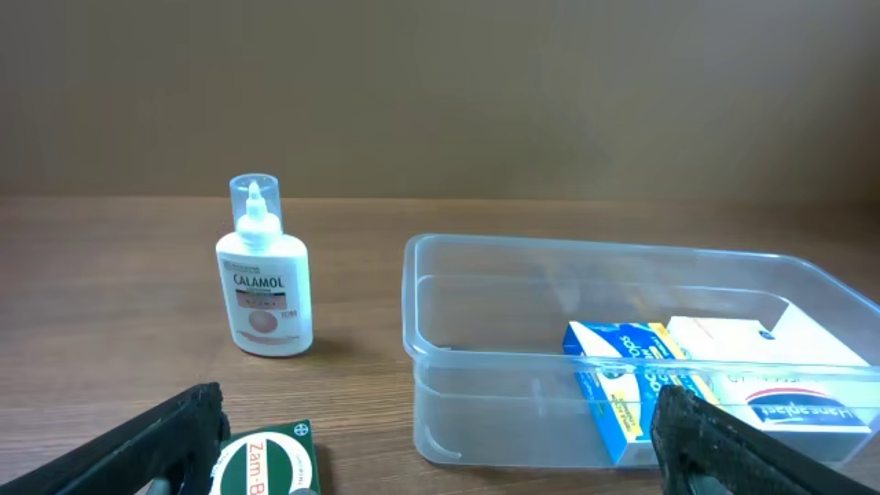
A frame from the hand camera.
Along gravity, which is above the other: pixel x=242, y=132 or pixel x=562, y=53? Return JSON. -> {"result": "pixel x=562, y=53"}
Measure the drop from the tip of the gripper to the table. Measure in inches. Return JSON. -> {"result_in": 6.9}
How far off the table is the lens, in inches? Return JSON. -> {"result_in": 9.9}
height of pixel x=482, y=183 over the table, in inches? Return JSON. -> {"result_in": 0.9}
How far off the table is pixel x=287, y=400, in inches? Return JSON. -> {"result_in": 0.0}
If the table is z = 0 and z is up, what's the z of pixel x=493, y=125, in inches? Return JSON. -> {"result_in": 4.3}
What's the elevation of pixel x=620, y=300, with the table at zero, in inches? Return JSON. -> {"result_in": 2.2}
